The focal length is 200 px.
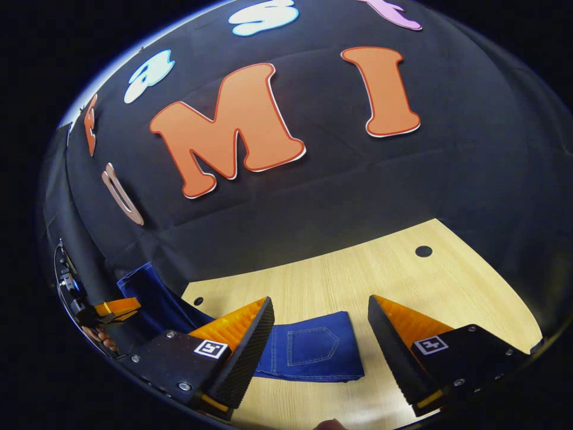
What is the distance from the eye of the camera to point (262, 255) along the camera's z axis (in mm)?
620

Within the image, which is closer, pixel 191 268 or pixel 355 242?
pixel 355 242

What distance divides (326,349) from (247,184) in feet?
1.51

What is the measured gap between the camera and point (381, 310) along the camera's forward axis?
10.5cm

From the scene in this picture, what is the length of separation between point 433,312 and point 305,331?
29.7 centimetres

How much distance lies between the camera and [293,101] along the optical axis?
1.112 ft

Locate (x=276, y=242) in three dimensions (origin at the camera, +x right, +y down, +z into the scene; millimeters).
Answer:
(-32, 97, 584)

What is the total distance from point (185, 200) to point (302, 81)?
44.7 centimetres

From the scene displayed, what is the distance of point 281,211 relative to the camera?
1.666 feet

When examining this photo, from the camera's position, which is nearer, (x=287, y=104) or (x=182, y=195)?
(x=287, y=104)

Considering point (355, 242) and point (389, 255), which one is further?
point (355, 242)

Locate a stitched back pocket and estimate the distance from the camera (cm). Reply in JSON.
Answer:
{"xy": [314, 346], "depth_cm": 31.2}

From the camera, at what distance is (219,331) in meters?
0.09

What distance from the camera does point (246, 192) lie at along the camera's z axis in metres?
0.47

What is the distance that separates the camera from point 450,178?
424 millimetres

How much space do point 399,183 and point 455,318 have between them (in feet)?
1.39

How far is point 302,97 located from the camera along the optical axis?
332 mm

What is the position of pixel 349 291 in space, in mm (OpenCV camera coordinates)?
(158, 227, 438)
